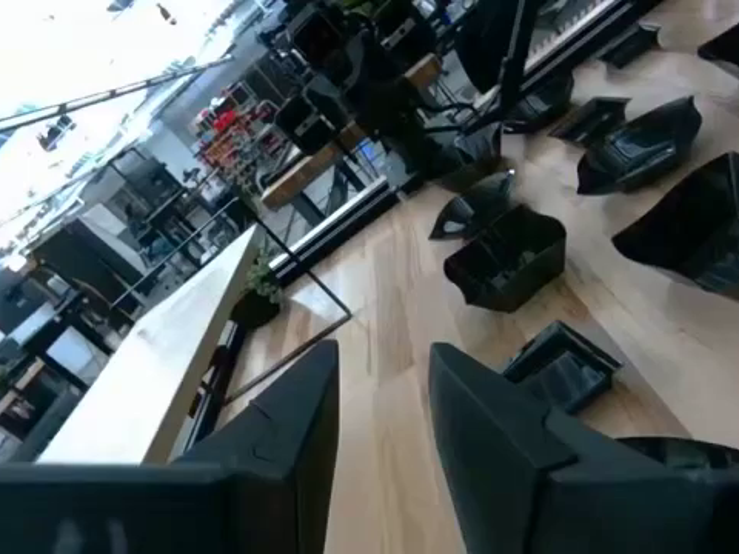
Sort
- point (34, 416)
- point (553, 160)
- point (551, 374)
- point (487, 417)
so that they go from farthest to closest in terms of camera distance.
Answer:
point (34, 416), point (553, 160), point (551, 374), point (487, 417)

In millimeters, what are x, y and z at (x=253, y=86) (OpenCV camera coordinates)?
(-947, -1543, 4011)

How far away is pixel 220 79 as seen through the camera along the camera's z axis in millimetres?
4182

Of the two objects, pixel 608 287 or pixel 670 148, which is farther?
pixel 670 148

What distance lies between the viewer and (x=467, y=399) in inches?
3.28

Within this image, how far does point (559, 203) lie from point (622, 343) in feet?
0.617

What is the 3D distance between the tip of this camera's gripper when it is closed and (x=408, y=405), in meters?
0.289

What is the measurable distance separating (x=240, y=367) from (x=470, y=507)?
63.6 centimetres

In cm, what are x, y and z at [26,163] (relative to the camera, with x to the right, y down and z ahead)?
(-279.3, -92.3, 391.1)

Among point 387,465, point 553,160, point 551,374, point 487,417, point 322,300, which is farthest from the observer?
point 322,300

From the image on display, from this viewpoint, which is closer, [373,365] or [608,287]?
[608,287]

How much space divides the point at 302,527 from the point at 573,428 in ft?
0.128

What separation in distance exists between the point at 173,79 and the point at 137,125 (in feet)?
1.654

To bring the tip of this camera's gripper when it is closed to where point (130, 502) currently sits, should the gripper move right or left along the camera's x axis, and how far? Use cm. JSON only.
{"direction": "left", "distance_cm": 2.2}

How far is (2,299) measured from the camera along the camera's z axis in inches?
121.76

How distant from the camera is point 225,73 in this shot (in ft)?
13.706

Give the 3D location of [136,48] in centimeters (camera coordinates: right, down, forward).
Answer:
(-194.9, -190.9, 406.3)

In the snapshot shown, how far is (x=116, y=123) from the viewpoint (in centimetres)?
418.3

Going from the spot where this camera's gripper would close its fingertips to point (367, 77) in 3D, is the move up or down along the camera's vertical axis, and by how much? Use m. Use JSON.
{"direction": "up", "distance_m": 0.230}

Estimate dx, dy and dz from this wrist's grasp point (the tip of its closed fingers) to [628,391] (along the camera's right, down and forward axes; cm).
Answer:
(13.6, 4.3, 16.7)

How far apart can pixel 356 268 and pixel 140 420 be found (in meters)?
0.395

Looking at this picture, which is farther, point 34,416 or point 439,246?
point 34,416

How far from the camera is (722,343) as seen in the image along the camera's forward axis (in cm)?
26.2

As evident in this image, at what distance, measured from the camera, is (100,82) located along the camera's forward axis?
404.1 centimetres

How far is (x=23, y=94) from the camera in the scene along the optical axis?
3804 mm

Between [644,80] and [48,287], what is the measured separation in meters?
3.672

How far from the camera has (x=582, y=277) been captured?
36.6cm
